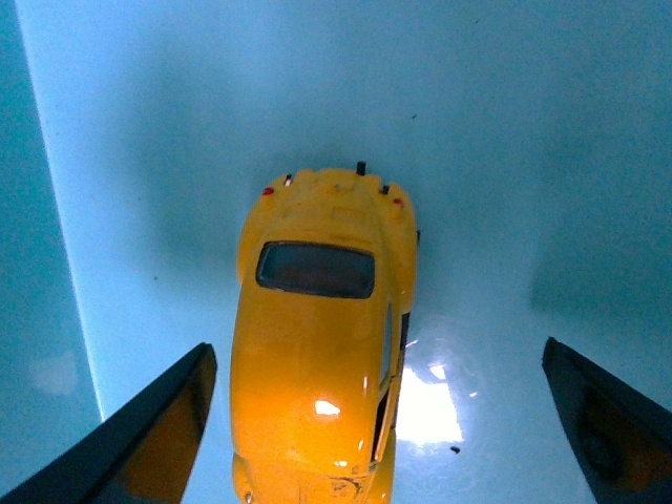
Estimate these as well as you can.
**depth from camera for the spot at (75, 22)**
It's 5.1 inches away.

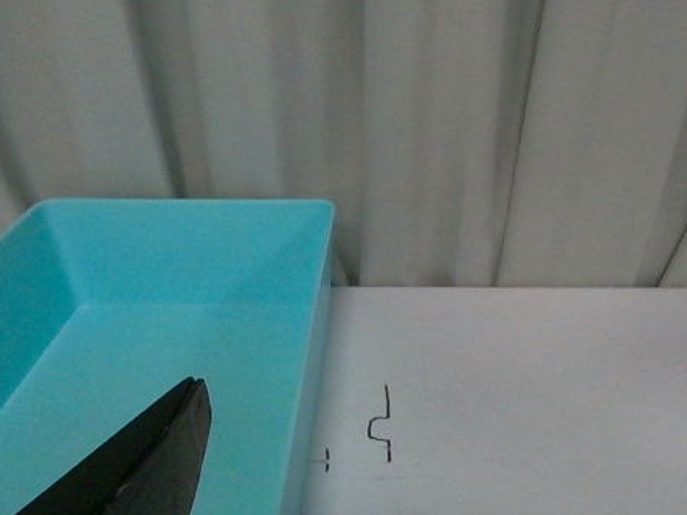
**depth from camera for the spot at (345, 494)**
It's 15.1 inches away.

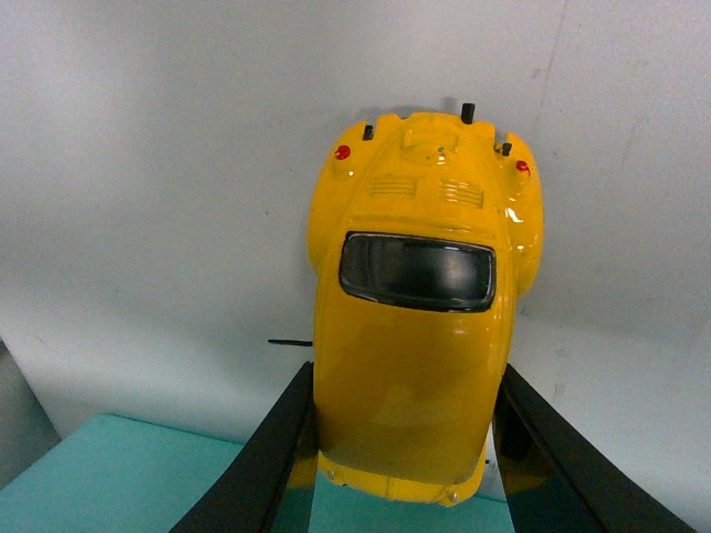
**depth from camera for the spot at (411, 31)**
It's 3.5 inches away.

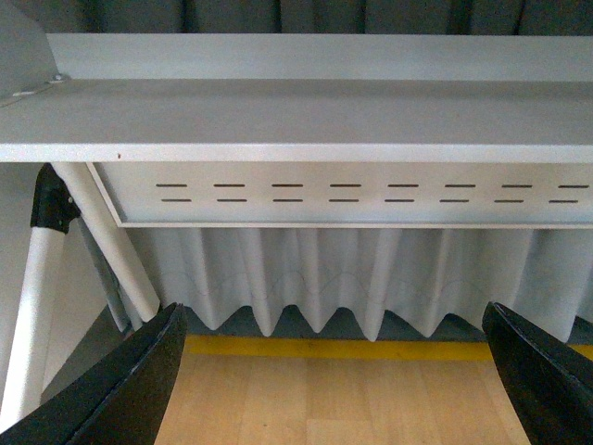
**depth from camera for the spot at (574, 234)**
It's 24.2 inches away.

